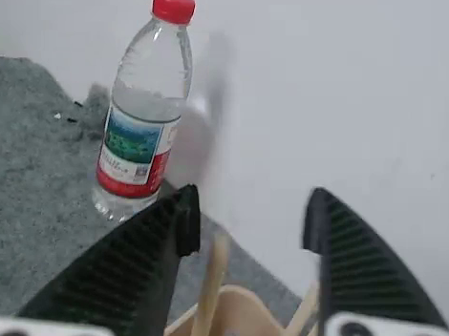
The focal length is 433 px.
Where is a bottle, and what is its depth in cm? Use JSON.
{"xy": [144, 111], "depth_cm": 33.2}
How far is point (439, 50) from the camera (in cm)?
28.5
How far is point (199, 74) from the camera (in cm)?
40.7
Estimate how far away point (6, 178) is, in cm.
40.6
